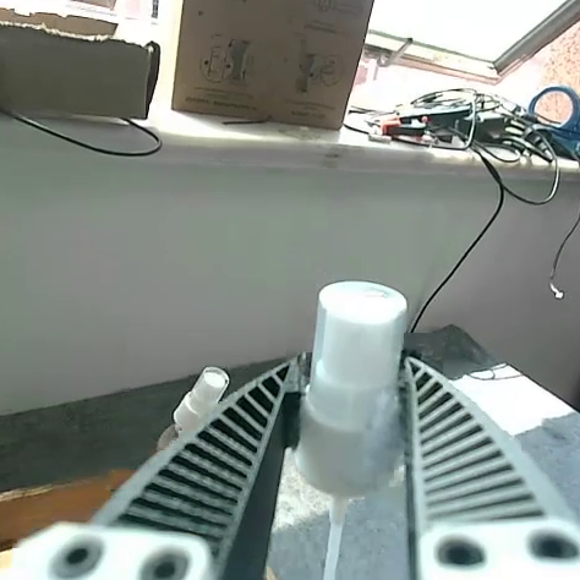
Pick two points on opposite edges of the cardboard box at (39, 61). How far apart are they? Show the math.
True span ≈ 5.1 cm
Edge pixels: (34, 112), (44, 27)
Span in the image = sqrt((44 - 34)^2 + (112 - 27)^2) = 86 px
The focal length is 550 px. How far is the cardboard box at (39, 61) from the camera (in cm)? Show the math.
Depth = focal length * true span / span in the image = 550 * 5.1 / 86 = 32.6 cm
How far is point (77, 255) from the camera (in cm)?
44.3
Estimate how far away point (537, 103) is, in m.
0.88
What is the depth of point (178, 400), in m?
0.54
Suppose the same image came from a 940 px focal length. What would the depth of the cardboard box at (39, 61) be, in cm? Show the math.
Depth = focal length * true span / span in the image = 940 * 5.1 / 86 = 55.7 cm
